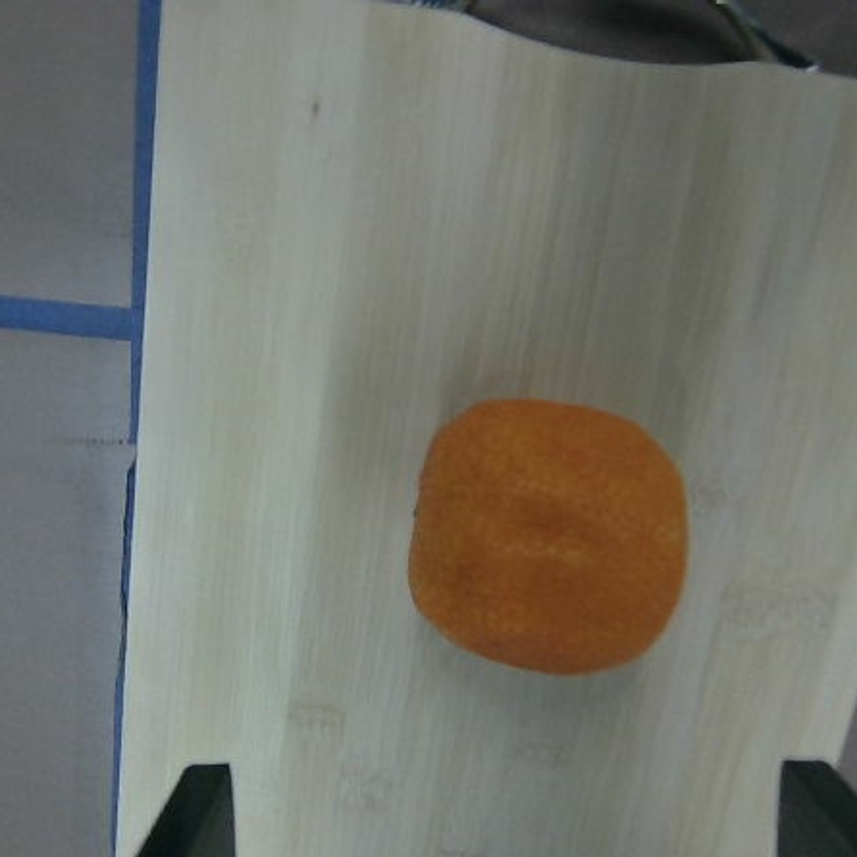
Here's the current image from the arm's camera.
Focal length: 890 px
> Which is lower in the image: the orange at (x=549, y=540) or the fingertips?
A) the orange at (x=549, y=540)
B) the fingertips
B)
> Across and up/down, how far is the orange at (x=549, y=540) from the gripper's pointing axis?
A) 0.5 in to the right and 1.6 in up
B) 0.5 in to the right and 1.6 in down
A)
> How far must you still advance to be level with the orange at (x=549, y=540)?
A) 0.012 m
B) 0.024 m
B)
